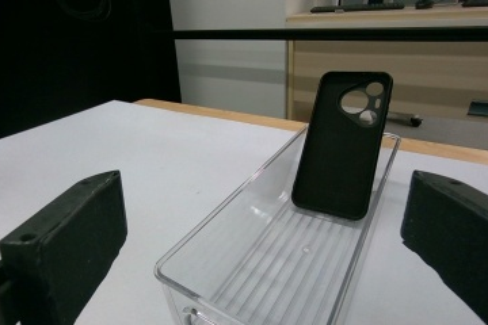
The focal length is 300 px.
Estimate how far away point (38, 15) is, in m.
1.244
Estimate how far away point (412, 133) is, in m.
1.892
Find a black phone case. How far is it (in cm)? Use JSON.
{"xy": [343, 145], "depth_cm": 31.9}
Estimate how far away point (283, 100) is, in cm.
163.0
